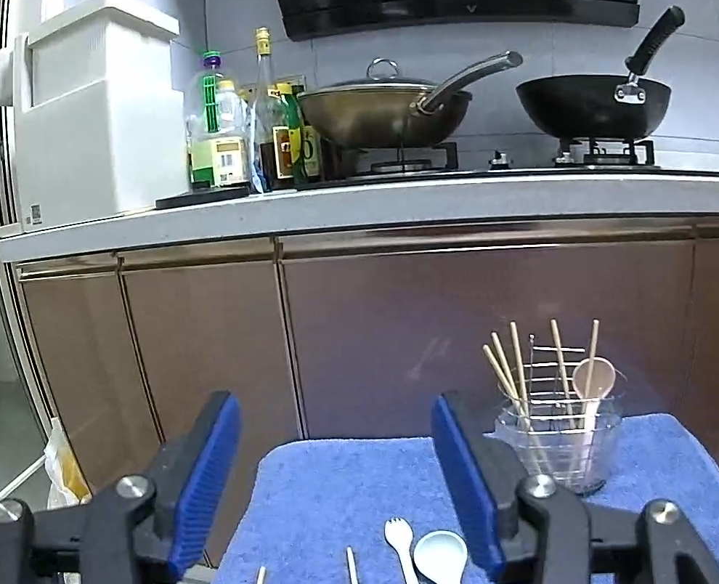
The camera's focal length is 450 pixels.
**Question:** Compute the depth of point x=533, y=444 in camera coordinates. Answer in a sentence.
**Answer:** The photo places point x=533, y=444 at a depth of 43.1 centimeters.

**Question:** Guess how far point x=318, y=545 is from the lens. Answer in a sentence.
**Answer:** The estimated depth of point x=318, y=545 from the camera is 41.5 centimeters.

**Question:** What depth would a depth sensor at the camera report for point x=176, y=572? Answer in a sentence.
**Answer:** The camera sees point x=176, y=572 at a depth of 6.3 centimeters.

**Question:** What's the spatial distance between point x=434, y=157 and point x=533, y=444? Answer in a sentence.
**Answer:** A string stretched from point x=434, y=157 to point x=533, y=444 would measure 55.8 centimeters.

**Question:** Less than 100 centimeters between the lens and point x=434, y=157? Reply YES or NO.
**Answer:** YES.

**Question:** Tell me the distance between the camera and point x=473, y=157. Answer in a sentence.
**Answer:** The photo places point x=473, y=157 at a depth of 102.5 centimeters.

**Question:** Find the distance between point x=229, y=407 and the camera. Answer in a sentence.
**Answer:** The depth of point x=229, y=407 is 11.1 centimeters.

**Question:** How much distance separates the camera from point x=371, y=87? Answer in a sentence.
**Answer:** Point x=371, y=87 appears at a camera distance of 64.4 centimeters.

